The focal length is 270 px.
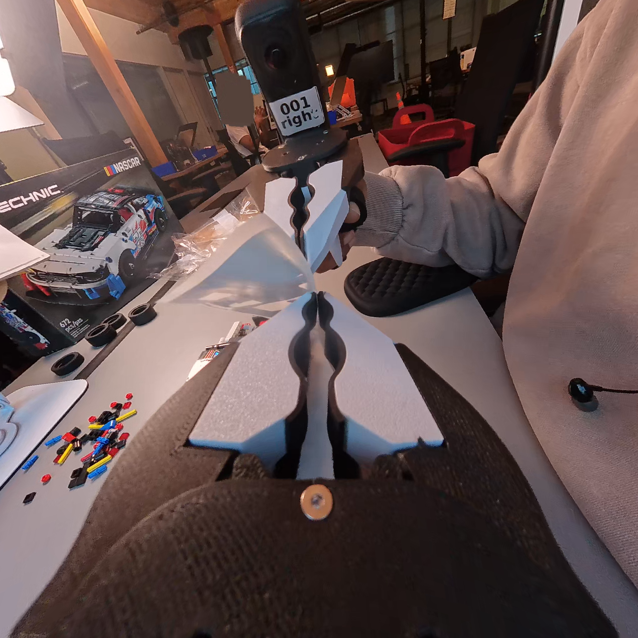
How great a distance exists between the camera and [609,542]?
152 millimetres

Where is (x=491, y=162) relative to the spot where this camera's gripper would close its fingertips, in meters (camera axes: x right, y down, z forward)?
(0.202, -0.169, 0.161)

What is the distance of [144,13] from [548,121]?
6752 millimetres

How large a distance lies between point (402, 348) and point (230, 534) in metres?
0.07

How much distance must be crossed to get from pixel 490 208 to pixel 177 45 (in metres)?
7.08

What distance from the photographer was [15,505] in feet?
0.91

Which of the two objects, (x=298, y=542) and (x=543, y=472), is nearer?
(x=298, y=542)

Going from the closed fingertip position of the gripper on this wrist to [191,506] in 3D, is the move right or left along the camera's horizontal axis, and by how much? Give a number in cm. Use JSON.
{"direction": "left", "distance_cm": 2.4}

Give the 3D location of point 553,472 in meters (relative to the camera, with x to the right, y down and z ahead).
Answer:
(0.166, 0.108, 0.190)

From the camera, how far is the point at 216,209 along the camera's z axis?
3.222 ft

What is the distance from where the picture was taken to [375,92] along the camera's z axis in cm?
462.0

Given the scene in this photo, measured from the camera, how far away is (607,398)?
0.549 ft

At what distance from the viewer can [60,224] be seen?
1.625ft

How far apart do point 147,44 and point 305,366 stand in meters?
6.58

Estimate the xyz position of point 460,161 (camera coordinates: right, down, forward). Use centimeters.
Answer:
(51.1, -56.9, 96.6)

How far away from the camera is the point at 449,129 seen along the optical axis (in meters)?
0.91

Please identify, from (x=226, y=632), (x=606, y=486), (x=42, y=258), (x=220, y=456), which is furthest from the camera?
(x=42, y=258)

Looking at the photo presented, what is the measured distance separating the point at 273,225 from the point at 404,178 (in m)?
0.26

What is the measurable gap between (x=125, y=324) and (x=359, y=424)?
61.0cm

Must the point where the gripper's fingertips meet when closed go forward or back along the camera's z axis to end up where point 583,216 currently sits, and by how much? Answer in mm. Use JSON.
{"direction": "forward", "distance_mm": 47}

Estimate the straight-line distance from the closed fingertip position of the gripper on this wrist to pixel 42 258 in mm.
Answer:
496

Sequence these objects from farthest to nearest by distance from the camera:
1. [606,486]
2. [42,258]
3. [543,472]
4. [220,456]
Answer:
[42,258], [543,472], [606,486], [220,456]

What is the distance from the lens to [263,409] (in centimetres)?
7.2

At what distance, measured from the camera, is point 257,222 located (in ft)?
0.36

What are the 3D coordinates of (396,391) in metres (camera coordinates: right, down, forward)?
(0.023, 0.021, 0.077)

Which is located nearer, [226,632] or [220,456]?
[226,632]

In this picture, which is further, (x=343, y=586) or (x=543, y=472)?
(x=543, y=472)
